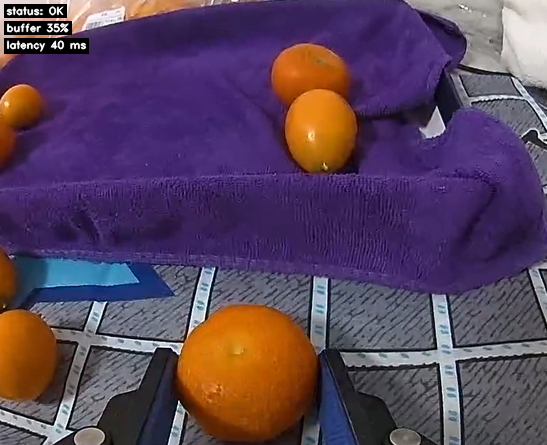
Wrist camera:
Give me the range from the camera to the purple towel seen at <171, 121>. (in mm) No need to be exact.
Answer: 226 millimetres
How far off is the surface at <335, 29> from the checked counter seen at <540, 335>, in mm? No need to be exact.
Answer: 229 millimetres
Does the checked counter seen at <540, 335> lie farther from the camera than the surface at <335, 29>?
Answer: No
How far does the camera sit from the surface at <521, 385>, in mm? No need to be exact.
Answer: 105 millimetres
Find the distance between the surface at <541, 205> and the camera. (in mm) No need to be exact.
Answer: 139 millimetres
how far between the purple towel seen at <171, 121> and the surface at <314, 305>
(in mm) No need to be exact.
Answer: 142 millimetres
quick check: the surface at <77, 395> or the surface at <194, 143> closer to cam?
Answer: The surface at <77, 395>
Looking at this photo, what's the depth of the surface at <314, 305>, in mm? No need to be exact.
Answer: 139 millimetres
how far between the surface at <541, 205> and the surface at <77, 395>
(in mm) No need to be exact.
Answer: 188 millimetres
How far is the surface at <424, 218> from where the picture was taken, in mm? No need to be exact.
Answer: 126 millimetres
